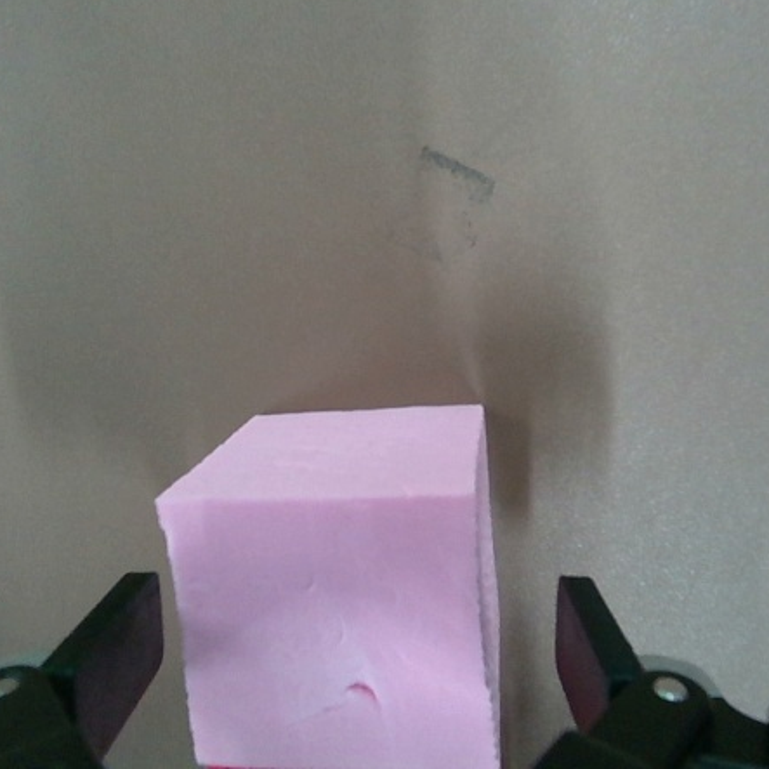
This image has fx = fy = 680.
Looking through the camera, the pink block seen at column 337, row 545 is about 0.12 m away.
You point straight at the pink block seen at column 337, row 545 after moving 0.00 m to the left and 0.03 m up.
